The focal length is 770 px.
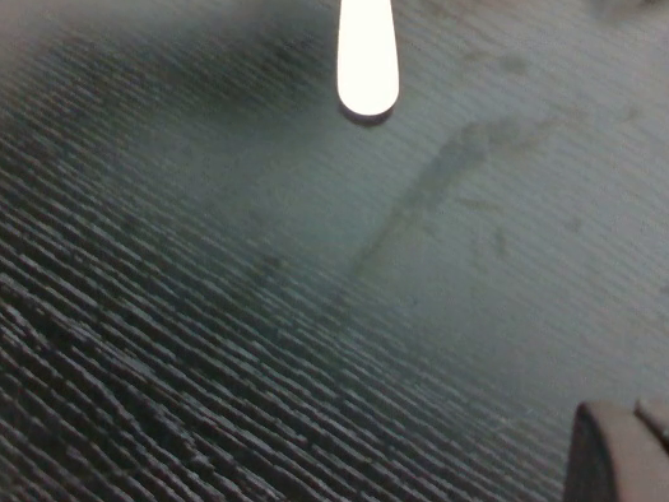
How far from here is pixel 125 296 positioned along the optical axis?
0.253m

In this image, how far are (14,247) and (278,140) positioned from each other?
9.7 centimetres

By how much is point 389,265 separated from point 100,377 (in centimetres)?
10.1

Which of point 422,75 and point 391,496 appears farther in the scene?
point 422,75

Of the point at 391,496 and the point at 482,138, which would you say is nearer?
the point at 391,496

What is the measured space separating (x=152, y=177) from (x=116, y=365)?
0.219 ft

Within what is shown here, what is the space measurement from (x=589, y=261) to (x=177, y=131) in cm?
15.2

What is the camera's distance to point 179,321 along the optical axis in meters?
0.251

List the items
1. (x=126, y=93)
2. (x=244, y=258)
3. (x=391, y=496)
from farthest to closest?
(x=126, y=93)
(x=244, y=258)
(x=391, y=496)

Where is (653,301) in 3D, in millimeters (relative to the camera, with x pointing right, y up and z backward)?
(108, -17, -265)

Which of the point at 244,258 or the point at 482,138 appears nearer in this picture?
the point at 244,258

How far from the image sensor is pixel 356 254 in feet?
0.867

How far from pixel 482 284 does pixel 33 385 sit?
14.9 cm

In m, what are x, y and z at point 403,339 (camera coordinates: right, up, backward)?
(0.023, -0.029, -0.254)

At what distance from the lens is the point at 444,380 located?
0.250 metres

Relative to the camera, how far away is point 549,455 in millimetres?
243

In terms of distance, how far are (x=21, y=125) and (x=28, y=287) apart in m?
0.061

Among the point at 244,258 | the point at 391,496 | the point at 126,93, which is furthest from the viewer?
the point at 126,93

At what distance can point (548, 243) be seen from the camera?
0.887 ft

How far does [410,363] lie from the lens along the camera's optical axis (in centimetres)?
25.1

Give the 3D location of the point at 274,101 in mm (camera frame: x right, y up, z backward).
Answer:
(-22, 55, -285)

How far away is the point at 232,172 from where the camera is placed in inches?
10.73

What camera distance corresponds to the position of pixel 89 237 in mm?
260
